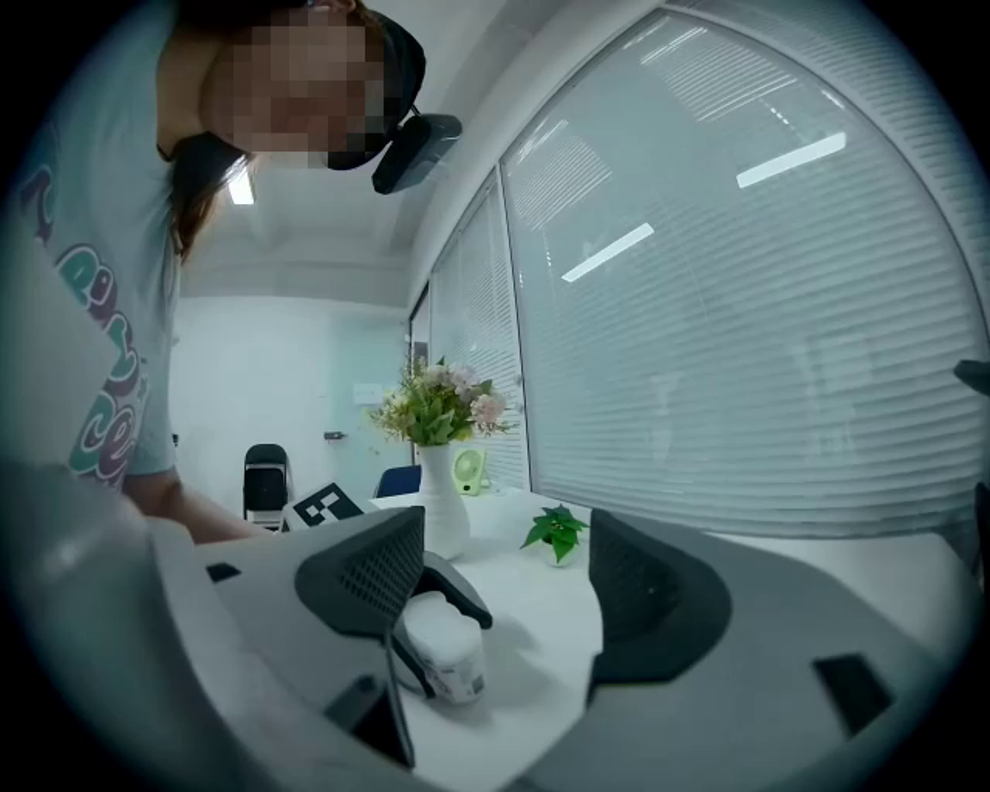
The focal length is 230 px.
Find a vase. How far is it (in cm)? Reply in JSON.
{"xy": [443, 518], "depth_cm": 35.1}
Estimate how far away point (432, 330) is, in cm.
173.4
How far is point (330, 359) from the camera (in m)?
2.032
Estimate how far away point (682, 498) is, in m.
0.359
